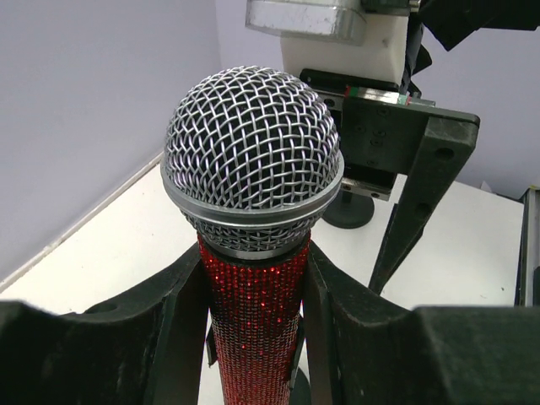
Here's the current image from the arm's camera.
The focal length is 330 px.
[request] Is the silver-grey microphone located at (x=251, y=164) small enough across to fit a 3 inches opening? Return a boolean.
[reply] true
